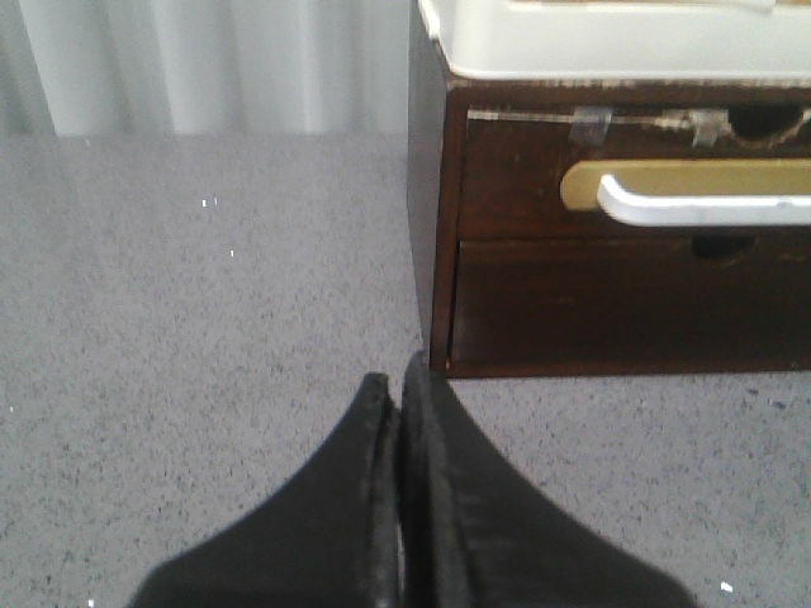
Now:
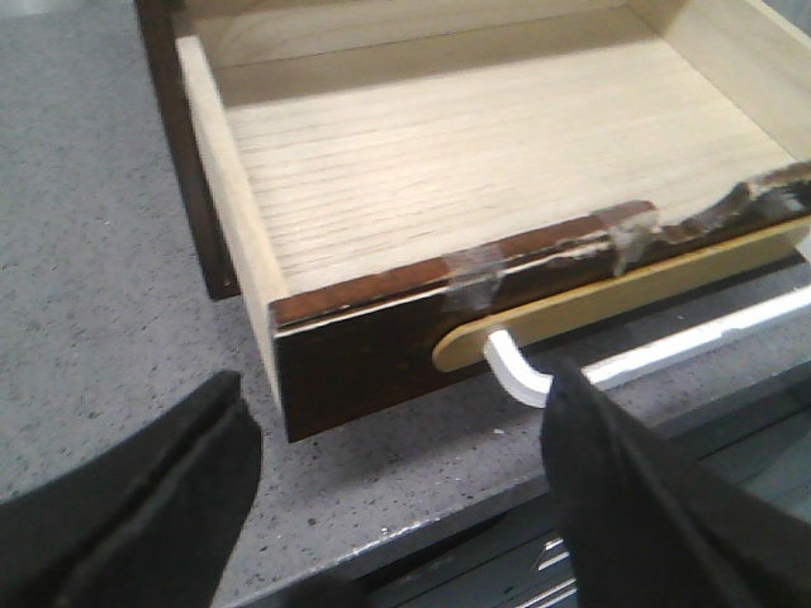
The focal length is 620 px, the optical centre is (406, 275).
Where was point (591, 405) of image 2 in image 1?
on the gripper
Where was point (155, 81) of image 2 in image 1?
[446, 171]
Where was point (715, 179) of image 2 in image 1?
out of view
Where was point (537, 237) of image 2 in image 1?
moved
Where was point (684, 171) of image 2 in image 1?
out of view
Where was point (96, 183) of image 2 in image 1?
[345, 263]
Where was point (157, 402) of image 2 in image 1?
hidden
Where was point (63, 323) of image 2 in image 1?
[302, 371]
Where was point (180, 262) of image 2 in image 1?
[405, 340]
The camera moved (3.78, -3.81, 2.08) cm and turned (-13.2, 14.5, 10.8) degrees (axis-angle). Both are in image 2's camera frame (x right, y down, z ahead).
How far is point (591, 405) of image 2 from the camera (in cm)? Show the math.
In image 1: it moves with the camera, so can't triangulate
Estimated depth ≈ 9.6 cm
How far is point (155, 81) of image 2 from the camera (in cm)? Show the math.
In image 1: (446, 171)
Lens distortion: small
Corrected for the turn = (446, 171) rotated by (13.2, -14.5, -10.8) degrees = (248, 21)
Disparity in x = 248 - 155 = 93 px
Pixels from centre = 248 - 406 = -158 px
Depth = (focal length * move right - pixels from centre * move ahead) / disparity = (620 * 3.78 - (-158) * 2.08) / 93 = (2343.6 - (-328.64)) / 93 = 2672.24 / 93 = 28.7 cm
